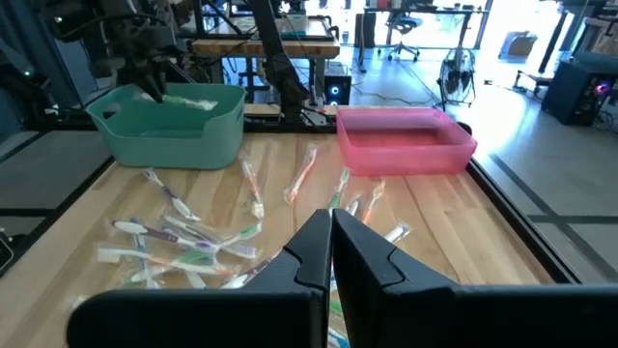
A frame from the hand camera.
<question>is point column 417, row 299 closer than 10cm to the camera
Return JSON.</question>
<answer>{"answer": true}</answer>
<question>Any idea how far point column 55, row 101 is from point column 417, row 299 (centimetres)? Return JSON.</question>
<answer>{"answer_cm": 97.1}</answer>
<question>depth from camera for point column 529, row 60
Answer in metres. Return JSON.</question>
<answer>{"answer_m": 3.950}</answer>
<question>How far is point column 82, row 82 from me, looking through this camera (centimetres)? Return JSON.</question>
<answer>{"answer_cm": 306.4}</answer>
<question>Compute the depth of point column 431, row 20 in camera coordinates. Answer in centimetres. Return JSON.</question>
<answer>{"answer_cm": 415.2}</answer>
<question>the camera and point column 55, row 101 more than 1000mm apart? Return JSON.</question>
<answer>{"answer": false}</answer>
